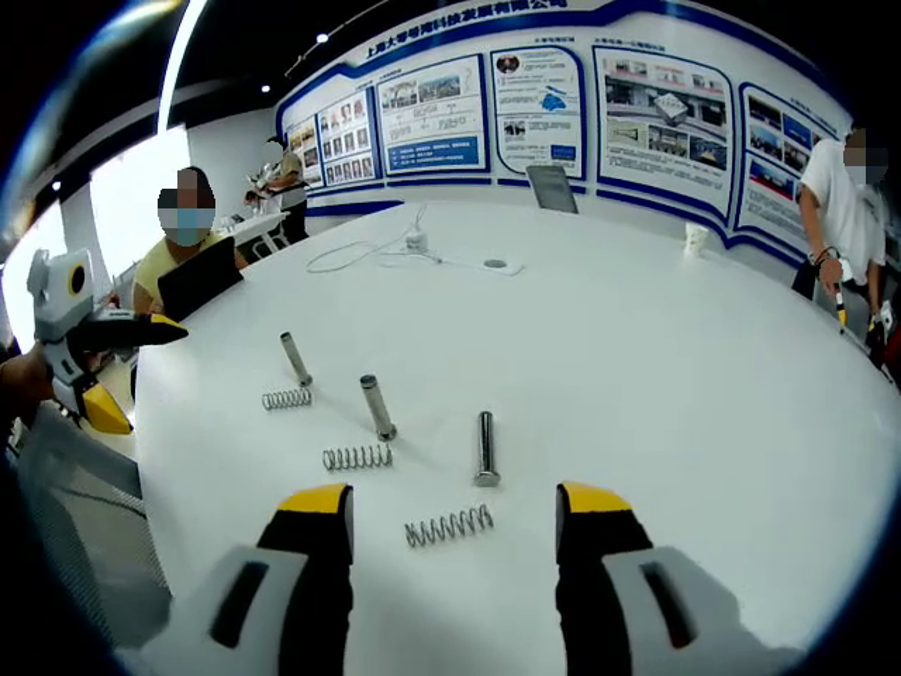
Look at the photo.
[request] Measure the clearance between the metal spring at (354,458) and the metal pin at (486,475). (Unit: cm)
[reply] 6.0cm
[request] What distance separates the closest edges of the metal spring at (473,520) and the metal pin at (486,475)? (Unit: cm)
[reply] 1.6cm
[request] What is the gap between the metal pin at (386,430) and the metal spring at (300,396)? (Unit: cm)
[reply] 8.6cm
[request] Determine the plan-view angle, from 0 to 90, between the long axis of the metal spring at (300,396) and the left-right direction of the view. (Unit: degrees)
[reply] 11 degrees
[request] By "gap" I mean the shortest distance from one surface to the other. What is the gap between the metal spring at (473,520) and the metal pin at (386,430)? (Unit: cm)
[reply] 7.2cm
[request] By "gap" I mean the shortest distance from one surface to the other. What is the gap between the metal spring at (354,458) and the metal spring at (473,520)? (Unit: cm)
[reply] 4.9cm
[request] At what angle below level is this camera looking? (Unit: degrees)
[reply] 35 degrees
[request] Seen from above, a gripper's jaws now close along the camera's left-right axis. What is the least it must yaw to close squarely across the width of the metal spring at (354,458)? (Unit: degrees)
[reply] 85 degrees
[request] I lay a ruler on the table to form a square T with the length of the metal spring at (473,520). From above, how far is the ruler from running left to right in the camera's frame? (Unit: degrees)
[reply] 79 degrees
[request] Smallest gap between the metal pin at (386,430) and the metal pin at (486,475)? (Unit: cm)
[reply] 6.4cm
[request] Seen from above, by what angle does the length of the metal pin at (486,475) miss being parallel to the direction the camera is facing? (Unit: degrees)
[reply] 6 degrees
